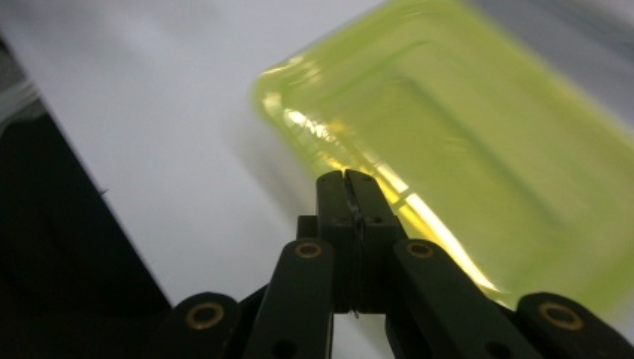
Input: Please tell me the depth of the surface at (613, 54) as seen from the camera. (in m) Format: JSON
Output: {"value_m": 0.20}
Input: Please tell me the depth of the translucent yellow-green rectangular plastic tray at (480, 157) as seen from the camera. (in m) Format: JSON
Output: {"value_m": 0.18}
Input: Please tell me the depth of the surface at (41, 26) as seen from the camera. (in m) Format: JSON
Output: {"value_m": 0.24}
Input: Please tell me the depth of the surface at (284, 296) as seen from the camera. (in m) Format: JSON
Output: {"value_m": 0.06}
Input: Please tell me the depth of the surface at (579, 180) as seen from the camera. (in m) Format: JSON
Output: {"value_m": 0.17}
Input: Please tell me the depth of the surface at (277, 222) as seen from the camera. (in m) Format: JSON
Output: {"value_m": 0.18}
